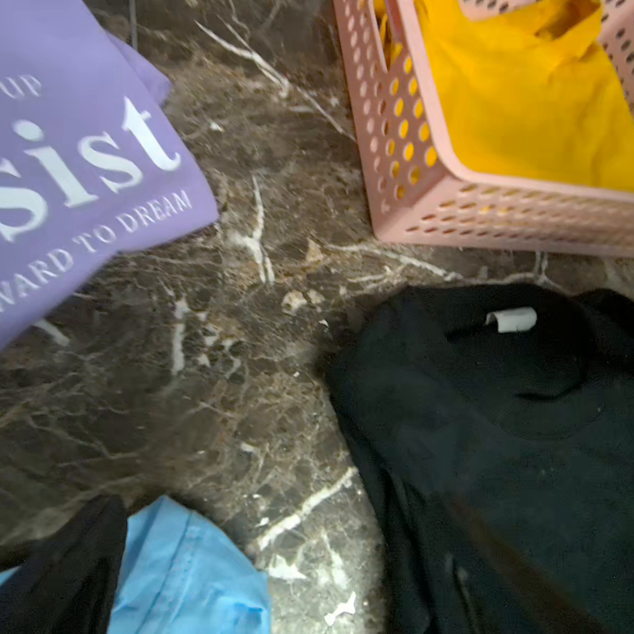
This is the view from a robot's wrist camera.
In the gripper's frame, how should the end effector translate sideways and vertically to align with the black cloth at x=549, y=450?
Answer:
Shift 17.6 cm to the right and 9.0 cm down.
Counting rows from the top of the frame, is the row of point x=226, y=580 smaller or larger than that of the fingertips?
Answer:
The row number is larger for point x=226, y=580.
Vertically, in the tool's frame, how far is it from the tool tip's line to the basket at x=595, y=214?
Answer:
I'd say 3.4 cm up.
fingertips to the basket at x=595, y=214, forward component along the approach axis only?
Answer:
I'd say 17.1 cm.
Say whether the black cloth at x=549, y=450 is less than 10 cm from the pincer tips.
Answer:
no
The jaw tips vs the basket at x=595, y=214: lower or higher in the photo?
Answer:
The jaw tips are lower in the photo.
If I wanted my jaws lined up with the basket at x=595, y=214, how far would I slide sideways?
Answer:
Around 21.0 cm to the right.
